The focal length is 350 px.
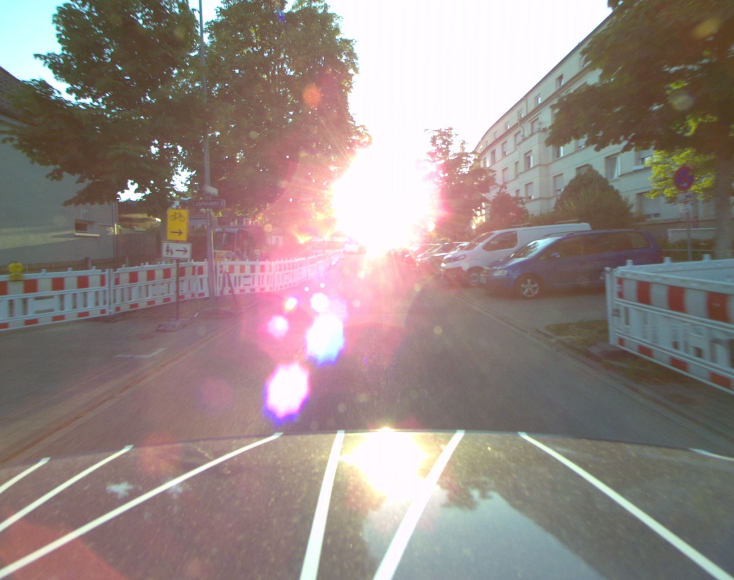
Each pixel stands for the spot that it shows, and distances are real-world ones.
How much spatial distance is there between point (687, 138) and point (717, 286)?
3.03 m

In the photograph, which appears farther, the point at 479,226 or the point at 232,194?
the point at 479,226

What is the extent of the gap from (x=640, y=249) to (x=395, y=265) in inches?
671

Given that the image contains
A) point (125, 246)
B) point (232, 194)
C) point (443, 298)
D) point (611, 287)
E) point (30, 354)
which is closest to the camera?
point (611, 287)

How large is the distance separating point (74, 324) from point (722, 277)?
1017cm

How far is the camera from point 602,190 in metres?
19.3

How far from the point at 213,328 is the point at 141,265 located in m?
10.2

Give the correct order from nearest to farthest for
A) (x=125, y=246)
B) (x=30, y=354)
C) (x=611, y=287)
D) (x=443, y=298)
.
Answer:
(x=611, y=287) < (x=30, y=354) < (x=443, y=298) < (x=125, y=246)

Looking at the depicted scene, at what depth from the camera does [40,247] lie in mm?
11982

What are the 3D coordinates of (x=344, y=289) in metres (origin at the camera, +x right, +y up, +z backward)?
(-0.89, 0.05, -13.33)

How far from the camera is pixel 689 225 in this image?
1873 centimetres

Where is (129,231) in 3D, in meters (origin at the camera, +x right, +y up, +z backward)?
(-12.76, 3.12, -17.80)

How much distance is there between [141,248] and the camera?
1600cm

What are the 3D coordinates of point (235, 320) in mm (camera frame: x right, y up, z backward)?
(-3045, -681, -8032)

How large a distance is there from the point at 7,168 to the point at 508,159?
42.0 meters

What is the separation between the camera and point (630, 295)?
169 inches

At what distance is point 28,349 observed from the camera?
5.73 metres

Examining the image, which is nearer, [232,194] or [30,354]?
[30,354]

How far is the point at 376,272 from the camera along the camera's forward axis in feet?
64.1

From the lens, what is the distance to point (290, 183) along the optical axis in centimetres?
1746

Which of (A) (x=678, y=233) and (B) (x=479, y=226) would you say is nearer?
(A) (x=678, y=233)

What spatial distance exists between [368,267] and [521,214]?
1705cm

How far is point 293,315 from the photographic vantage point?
863 cm
